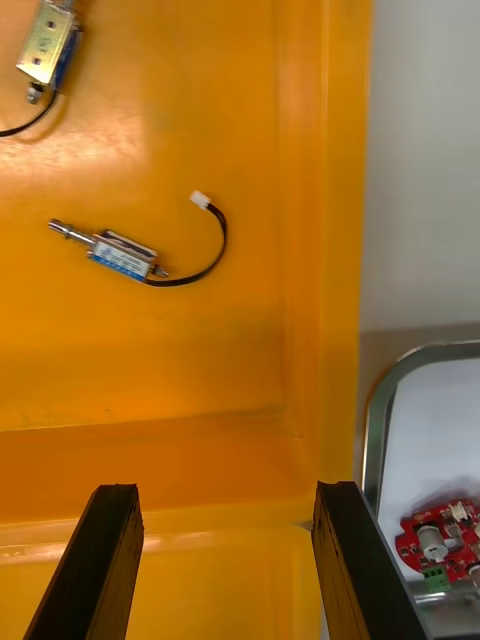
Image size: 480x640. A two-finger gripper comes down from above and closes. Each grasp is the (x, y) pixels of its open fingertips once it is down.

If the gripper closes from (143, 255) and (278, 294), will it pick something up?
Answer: No

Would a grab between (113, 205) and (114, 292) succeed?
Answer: Yes

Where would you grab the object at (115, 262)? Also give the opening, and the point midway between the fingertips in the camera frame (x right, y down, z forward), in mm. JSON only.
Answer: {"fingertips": [[113, 283], [136, 220]], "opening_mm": 36, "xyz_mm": [-54, -29, 202]}

